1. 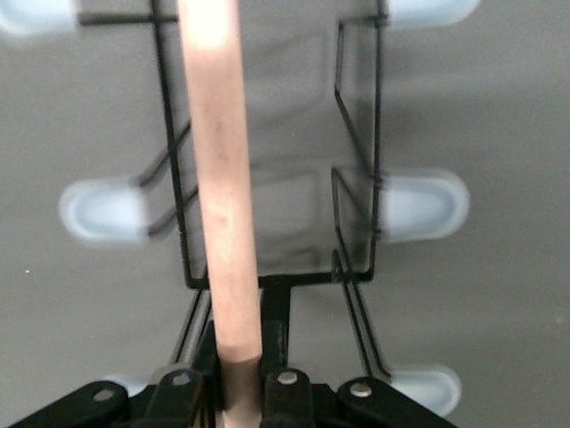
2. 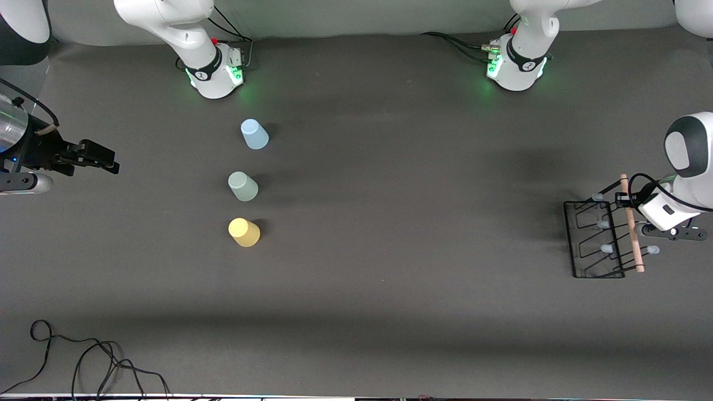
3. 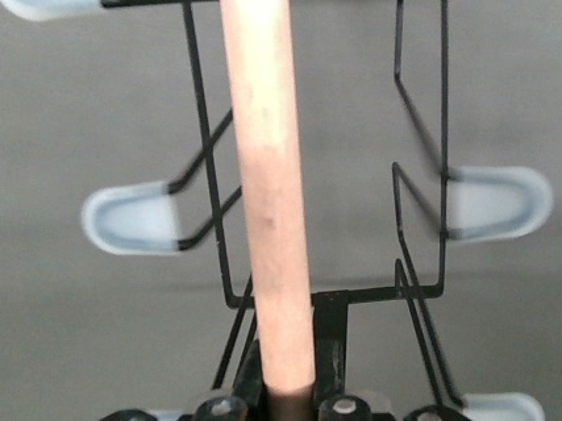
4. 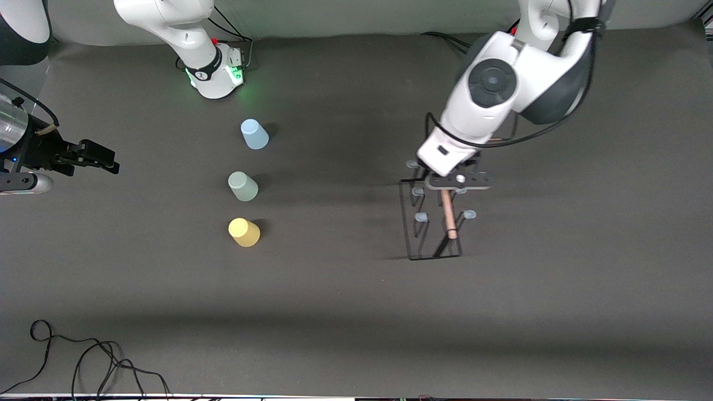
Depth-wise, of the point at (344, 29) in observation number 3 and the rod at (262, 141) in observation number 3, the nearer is the rod at (262, 141) in observation number 3.
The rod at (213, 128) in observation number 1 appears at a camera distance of 4.1 inches.
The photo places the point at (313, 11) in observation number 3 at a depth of 15.4 inches.
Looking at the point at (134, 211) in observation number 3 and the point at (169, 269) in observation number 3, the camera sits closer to the point at (134, 211) in observation number 3.
